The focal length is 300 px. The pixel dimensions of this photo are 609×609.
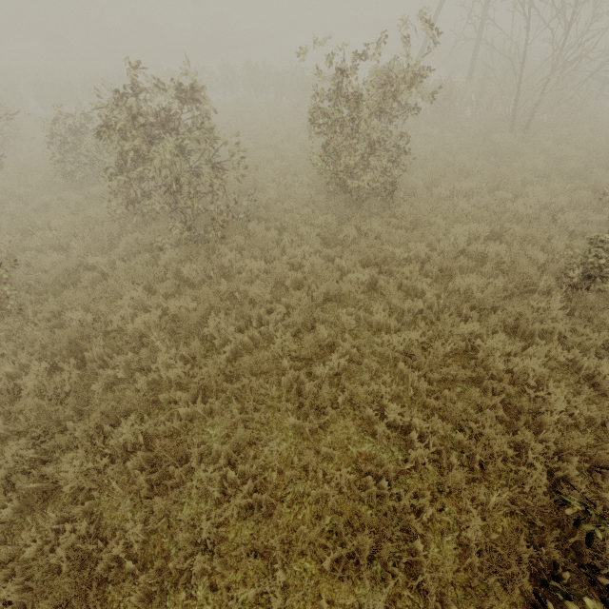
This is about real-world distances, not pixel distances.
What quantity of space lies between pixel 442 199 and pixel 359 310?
5400 millimetres

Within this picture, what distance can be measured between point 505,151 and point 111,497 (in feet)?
49.2

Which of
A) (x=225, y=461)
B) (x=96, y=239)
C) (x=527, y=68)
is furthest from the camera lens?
(x=527, y=68)

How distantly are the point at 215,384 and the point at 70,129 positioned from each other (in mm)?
9963

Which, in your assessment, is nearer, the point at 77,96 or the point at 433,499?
the point at 433,499

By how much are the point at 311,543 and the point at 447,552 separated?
164 centimetres

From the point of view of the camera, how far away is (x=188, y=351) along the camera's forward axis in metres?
5.67

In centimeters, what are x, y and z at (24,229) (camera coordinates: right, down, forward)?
(-791, -211, 859)

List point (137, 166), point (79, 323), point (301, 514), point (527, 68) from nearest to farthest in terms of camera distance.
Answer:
point (301, 514), point (79, 323), point (137, 166), point (527, 68)

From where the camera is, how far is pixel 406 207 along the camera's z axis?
838cm

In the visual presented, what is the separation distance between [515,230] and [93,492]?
9965 millimetres

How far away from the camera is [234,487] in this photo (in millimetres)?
4227

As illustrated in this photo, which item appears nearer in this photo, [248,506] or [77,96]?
[248,506]

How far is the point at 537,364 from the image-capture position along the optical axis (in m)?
4.86

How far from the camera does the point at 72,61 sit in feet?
112

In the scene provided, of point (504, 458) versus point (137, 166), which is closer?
point (504, 458)

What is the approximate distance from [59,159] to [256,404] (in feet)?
36.8

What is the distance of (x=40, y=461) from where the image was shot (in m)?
4.49

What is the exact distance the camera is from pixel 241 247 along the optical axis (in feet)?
26.8

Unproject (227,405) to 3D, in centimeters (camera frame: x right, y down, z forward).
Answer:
(-128, 169, 509)

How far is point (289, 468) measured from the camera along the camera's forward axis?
438cm

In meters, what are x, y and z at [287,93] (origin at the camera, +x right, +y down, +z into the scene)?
(-1.07, -13.53, 19.55)

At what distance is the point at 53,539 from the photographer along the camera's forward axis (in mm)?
3588
